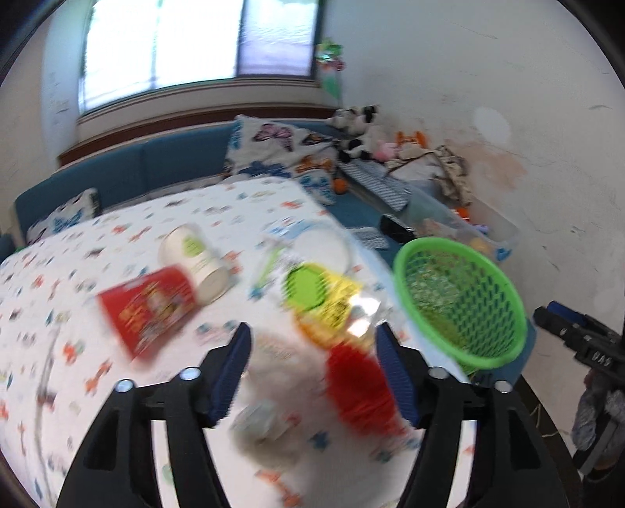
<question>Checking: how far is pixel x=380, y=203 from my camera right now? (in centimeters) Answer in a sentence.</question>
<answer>From where the picture was taken, pixel x=380, y=203 is about 112.1 cm away.</answer>
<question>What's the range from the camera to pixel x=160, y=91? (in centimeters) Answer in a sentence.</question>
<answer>Pixel x=160, y=91 sits 117.3 cm from the camera.</answer>
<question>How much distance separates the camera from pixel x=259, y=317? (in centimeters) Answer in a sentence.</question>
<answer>Seen from the camera, pixel x=259, y=317 lies at a depth of 27.0 cm.</answer>
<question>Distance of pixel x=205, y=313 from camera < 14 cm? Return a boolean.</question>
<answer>False</answer>
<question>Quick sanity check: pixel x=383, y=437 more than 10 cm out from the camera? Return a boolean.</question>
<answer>True</answer>
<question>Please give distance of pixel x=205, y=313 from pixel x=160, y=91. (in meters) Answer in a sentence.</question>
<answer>The distance of pixel x=205, y=313 from pixel x=160, y=91 is about 1.932 m.</answer>
